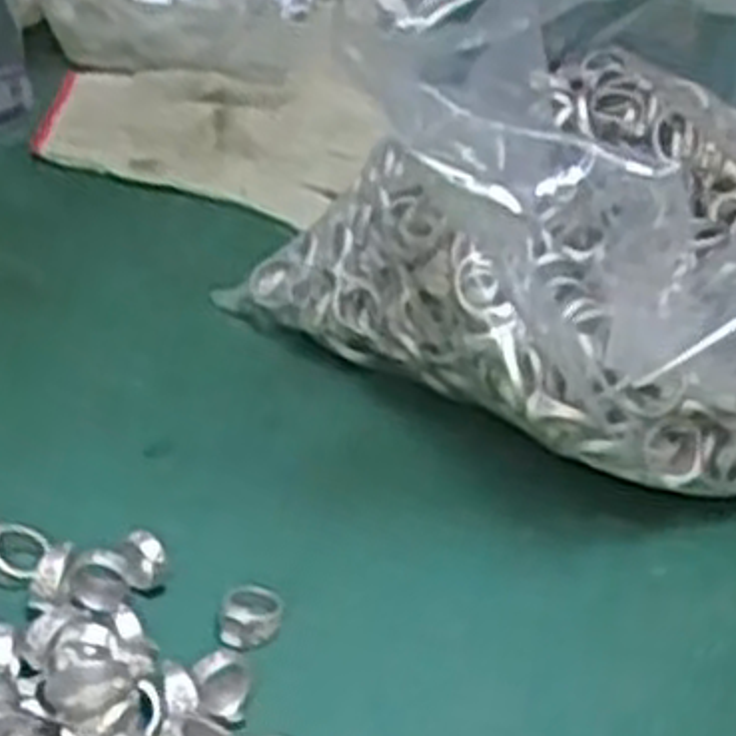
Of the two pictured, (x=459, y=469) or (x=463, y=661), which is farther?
(x=459, y=469)

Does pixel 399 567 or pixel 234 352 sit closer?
pixel 399 567

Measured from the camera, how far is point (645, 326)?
1.713 ft

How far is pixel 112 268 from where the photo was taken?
0.674 metres

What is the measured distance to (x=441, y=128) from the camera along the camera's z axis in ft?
1.423

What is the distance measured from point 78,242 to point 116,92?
13.1cm

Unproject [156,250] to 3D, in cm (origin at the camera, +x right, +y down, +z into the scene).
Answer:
(-9.7, -5.4, 68.8)

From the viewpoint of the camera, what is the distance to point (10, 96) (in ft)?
2.579

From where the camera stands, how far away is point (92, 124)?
76.0 cm

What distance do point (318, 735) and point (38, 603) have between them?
10.6 centimetres

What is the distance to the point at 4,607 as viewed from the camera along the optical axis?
0.504 meters

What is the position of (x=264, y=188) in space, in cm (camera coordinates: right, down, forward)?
(-5.1, -8.8, 72.8)

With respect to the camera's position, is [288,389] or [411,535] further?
[288,389]

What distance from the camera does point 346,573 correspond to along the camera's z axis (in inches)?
20.32

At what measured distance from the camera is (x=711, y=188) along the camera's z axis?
59.8 cm

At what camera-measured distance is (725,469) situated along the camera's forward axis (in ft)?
1.761

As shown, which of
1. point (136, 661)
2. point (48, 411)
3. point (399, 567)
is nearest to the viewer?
point (136, 661)

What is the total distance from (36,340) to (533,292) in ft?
0.705

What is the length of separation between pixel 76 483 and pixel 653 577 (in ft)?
0.700

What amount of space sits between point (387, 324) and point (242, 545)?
0.375 feet

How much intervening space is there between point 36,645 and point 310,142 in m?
0.348

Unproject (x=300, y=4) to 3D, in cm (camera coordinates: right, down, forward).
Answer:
(-4.0, -21.3, 87.8)

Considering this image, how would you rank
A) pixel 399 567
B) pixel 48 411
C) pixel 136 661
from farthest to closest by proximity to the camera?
pixel 48 411, pixel 399 567, pixel 136 661
